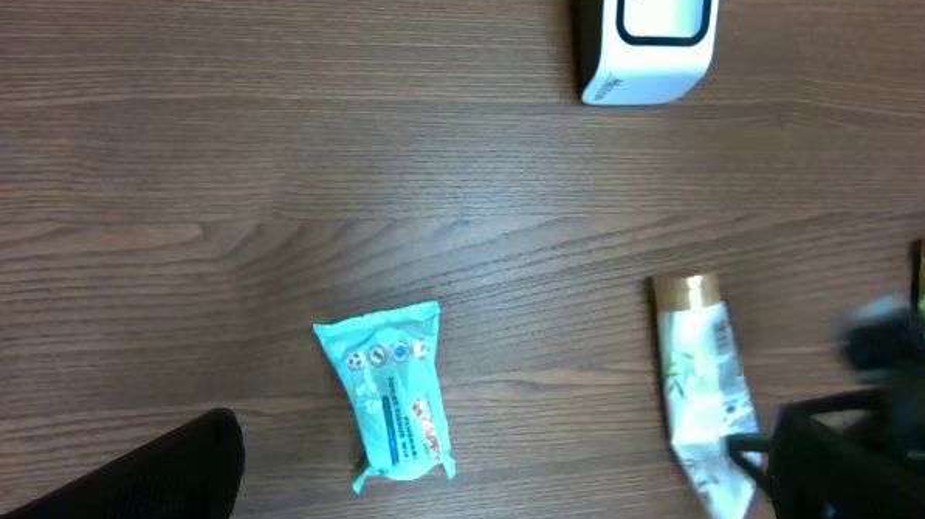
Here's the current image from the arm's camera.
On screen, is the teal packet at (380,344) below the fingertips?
no
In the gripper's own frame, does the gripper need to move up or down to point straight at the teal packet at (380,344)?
down
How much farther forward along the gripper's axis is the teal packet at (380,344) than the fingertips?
21.7 cm
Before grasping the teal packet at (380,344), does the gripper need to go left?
yes
